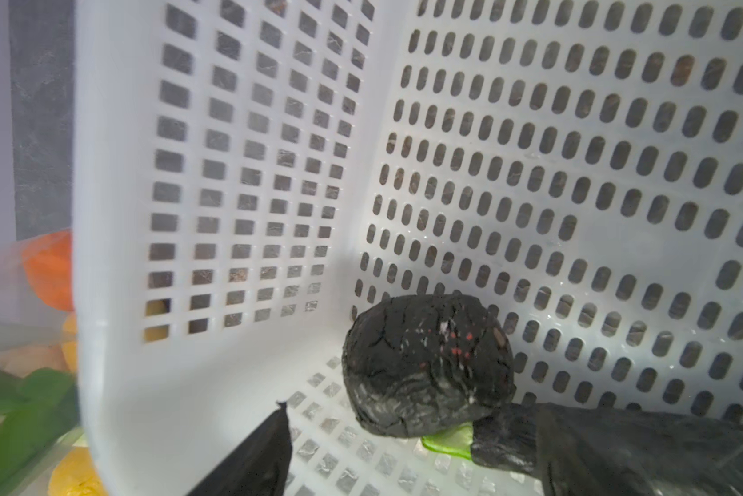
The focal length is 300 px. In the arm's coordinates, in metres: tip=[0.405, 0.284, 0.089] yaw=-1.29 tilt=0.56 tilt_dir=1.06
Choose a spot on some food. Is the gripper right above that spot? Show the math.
Food: pixel (406, 349)
Where the gripper would land: (423, 405)
Gap right in the picture ≈ -0.008 m
Gap up in the picture ≈ 0.017 m
Picture right, in the arm's axes = (cos(yaw), sin(yaw)) = (cos(-1.29), sin(-1.29)) = (0.277, -0.961)
Picture up, in the arm's axes = (-sin(yaw), cos(yaw)) = (0.961, 0.277)
Move = gap right · picture right + gap up · picture up = -0.008 · (0.277, -0.961) + 0.017 · (0.961, 0.277) = (0.014, 0.012) m
Goal = tip + move = (0.405, 0.284) + (0.014, 0.012) = (0.419, 0.296) m
Distance to move = √(0.014² + 0.012²) = 0.018 m
Lined up (within 0.02 m)? 0.018 < 0.02, so yes
